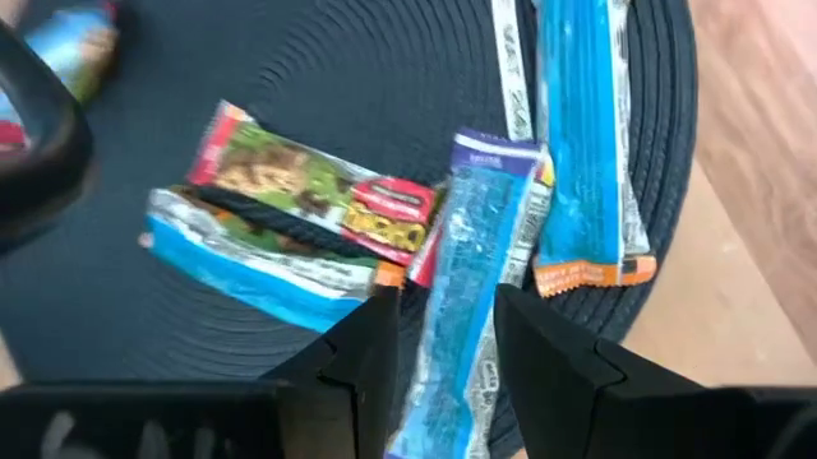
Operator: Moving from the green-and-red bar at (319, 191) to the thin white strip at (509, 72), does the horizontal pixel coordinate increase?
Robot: yes
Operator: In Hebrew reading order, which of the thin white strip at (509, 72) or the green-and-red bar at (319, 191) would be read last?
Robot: the green-and-red bar
